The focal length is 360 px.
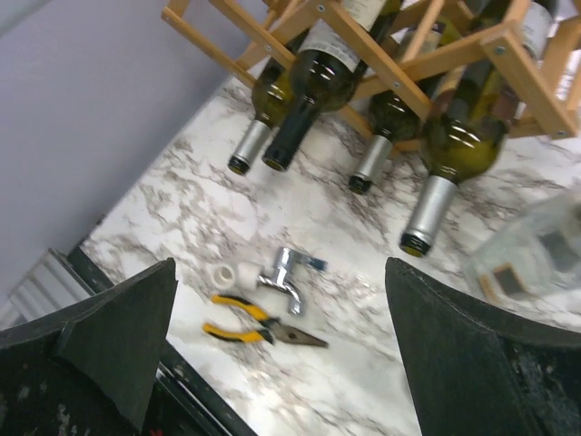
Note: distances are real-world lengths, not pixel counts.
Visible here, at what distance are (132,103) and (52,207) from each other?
0.194 metres

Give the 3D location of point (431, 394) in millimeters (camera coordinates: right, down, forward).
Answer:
(39, 49, 98)

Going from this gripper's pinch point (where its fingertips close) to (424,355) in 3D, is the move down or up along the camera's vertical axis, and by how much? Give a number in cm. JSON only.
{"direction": "down", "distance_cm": 2.0}

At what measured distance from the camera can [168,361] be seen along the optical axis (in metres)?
0.475

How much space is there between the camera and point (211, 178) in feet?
1.794

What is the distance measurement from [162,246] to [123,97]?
0.222 metres

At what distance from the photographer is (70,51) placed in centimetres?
42.1

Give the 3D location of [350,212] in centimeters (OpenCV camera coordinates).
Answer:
(7.9, -1.2, 48.8)

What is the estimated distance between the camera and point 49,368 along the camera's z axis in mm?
73

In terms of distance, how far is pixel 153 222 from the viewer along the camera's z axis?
21.36 inches

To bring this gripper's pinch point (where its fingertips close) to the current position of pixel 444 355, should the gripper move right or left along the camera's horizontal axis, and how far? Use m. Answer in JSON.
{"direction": "right", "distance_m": 0.044}

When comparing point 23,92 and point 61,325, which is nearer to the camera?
point 61,325

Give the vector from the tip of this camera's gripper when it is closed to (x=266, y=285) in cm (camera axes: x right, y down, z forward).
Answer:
(-2.9, 6.4, 30.8)

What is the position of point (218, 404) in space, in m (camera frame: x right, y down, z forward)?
(-0.095, 0.232, 0.446)

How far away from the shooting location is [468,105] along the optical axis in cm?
31.5

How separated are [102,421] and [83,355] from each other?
21mm

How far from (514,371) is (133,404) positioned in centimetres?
10.5

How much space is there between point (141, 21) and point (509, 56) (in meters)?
0.440

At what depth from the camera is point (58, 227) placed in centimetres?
54.6

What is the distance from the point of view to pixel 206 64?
1.936 ft

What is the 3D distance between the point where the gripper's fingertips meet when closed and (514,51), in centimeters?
25.7

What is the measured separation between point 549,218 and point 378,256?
0.227 m

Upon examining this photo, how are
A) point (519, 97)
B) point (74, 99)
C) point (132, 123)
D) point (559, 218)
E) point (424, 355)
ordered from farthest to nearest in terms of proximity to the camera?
point (132, 123), point (74, 99), point (519, 97), point (559, 218), point (424, 355)

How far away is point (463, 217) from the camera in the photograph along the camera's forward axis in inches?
17.97

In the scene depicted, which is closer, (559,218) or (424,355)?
(424,355)

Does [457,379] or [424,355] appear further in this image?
[424,355]

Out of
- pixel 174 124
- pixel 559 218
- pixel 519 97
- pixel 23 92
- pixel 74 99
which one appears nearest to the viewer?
pixel 559 218
